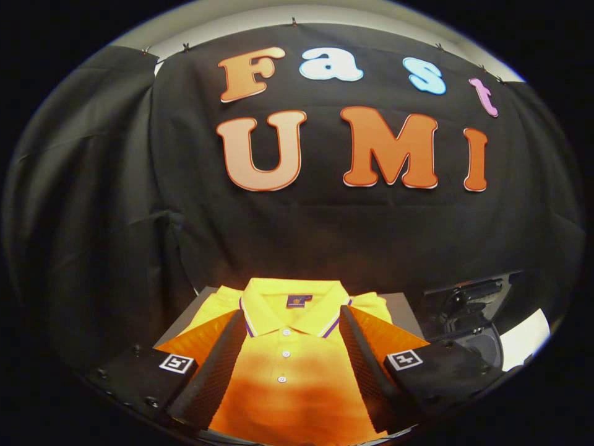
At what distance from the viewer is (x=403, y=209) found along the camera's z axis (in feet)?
2.172

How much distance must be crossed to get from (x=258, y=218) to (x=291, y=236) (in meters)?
0.142

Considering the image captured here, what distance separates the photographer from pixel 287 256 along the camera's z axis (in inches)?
29.98

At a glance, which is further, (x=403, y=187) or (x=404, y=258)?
(x=404, y=258)

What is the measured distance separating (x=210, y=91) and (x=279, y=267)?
87.9 cm

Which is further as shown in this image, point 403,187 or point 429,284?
point 429,284

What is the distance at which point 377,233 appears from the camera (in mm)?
699

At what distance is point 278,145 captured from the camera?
0.629m

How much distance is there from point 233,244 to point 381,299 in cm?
61.6

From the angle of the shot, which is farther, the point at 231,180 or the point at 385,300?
the point at 231,180

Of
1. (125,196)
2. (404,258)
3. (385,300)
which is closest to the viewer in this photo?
(385,300)

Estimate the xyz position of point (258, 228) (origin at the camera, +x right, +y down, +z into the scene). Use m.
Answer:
(-0.142, 0.025, 0.736)

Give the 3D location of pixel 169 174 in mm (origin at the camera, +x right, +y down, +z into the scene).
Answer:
(-509, -227, 660)

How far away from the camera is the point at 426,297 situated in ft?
2.452

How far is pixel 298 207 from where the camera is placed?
691mm

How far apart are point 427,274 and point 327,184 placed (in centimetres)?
65.9

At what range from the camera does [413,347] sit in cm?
7.0

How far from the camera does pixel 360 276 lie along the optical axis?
29.97 inches

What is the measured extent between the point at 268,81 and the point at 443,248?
1059mm

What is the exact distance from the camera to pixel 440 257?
715 millimetres

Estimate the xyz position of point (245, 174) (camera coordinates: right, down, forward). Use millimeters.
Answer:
(-182, -195, 672)

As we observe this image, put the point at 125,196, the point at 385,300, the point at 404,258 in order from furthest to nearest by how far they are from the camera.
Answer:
the point at 404,258 > the point at 125,196 > the point at 385,300

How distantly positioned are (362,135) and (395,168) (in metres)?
0.174
